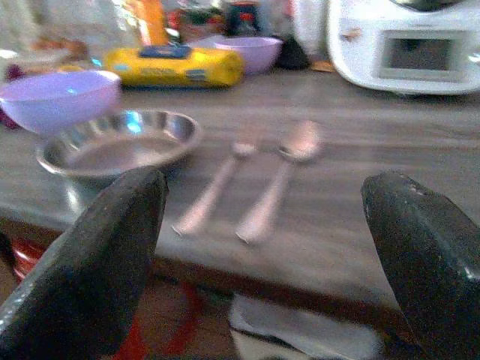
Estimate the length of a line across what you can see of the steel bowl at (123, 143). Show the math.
Physical size ≈ 14.0 cm
Endpoints: (40, 164), (199, 125)
Apparent size = √((199 - 40)² + (164 - 125)²) = 164 px
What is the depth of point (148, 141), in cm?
31.5
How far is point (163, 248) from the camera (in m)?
0.204
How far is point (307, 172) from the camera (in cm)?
27.4
